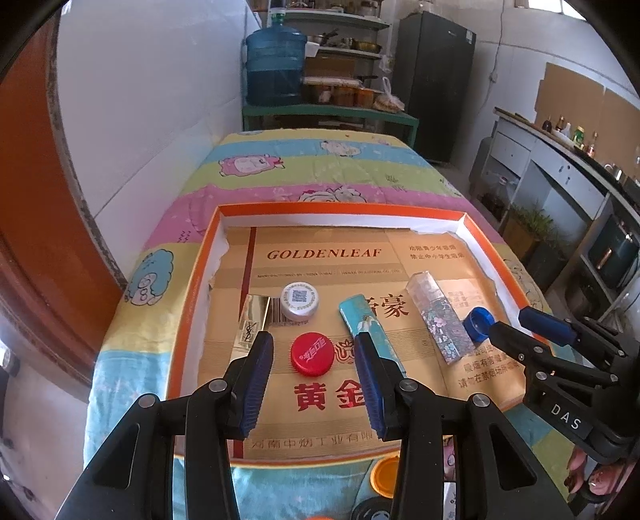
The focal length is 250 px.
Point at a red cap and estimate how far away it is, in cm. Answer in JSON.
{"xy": [312, 355], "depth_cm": 15.5}
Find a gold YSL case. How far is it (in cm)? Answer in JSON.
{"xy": [252, 322], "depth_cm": 16.2}
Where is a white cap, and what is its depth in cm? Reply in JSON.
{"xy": [299, 300], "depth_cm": 18.3}
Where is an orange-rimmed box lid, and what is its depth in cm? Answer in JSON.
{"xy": [202, 256], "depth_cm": 19.1}
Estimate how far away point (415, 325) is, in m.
0.188
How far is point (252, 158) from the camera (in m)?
0.422
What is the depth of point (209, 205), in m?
0.296
